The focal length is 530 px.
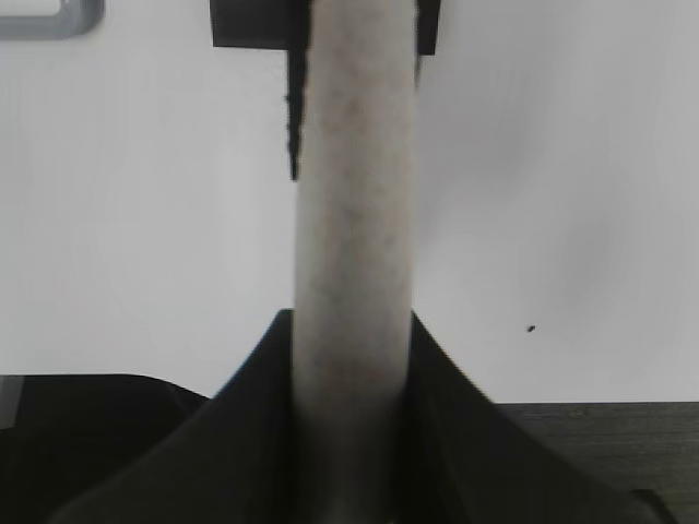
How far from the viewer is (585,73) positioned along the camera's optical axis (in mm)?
199

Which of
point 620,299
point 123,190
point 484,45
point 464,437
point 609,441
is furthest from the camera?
point 609,441

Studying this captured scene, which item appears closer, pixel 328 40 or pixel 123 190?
pixel 328 40

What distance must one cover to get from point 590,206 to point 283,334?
175mm

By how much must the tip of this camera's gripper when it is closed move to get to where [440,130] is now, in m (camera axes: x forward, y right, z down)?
(0.086, 0.036, -0.069)

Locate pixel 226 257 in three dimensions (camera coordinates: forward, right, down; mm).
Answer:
(234, -55, 7)

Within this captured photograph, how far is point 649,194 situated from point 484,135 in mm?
80

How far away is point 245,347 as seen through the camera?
0.264 meters

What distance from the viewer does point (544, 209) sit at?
23.0cm

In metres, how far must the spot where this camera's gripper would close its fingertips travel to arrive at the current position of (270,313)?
0.137

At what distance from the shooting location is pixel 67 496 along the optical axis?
1.050ft

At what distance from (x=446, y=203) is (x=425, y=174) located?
1.7 centimetres

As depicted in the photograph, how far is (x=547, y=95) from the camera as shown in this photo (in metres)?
0.202

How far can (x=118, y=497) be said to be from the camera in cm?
5.9

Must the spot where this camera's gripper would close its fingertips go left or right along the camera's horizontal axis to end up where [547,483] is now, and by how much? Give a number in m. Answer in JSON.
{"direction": "right", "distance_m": 0.023}

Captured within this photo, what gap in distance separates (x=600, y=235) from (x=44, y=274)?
0.799ft

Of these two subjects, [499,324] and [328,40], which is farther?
[499,324]

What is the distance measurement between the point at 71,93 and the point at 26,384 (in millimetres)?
165

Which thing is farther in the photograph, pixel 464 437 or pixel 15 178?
pixel 15 178

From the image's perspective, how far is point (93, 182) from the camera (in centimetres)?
21.1

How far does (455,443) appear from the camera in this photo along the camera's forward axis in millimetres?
70

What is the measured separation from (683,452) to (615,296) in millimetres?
698

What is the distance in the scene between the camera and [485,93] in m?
0.201

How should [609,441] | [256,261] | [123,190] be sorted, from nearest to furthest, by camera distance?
1. [123,190]
2. [256,261]
3. [609,441]

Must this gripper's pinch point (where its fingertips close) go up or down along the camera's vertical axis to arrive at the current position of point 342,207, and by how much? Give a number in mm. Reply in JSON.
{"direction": "up", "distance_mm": 31}

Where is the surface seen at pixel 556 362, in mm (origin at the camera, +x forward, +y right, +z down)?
(284, 108, 64)

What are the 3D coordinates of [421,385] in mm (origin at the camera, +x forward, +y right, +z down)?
(86, 11, 23)
